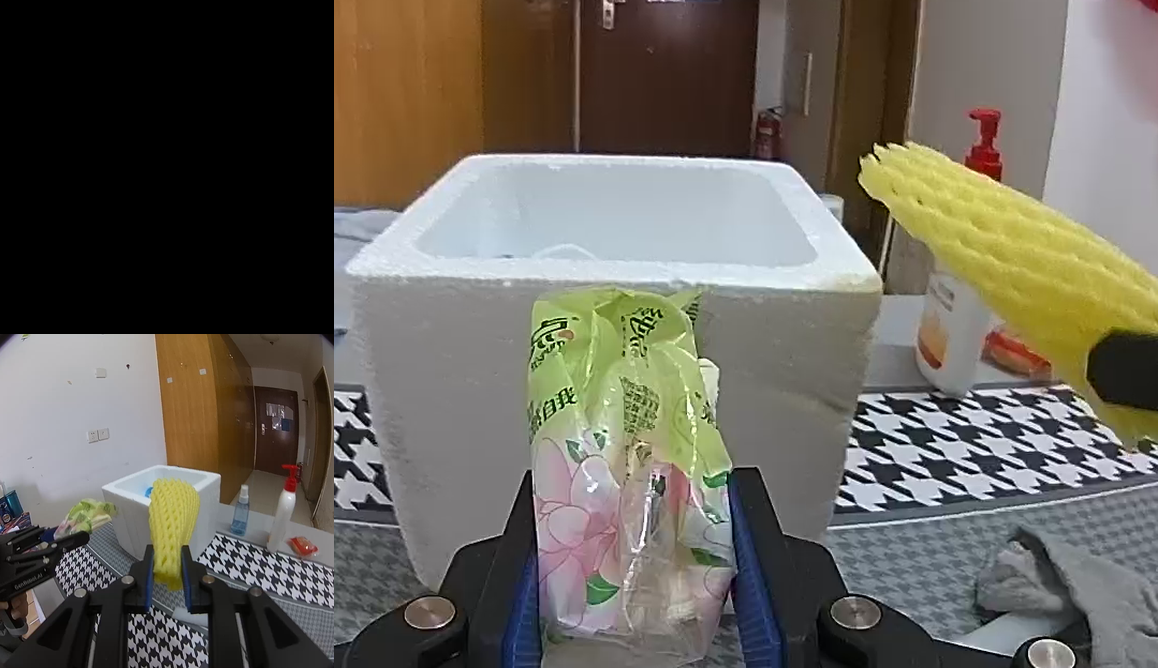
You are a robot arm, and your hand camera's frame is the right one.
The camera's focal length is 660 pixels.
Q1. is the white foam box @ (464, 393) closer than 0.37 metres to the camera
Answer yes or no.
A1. Yes.

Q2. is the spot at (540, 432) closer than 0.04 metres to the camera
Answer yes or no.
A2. No.

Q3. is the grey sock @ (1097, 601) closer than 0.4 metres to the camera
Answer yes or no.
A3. Yes.

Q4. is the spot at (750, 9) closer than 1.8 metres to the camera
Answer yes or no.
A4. No.

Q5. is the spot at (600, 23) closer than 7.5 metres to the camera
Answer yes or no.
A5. Yes.

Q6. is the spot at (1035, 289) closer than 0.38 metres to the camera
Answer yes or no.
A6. Yes.

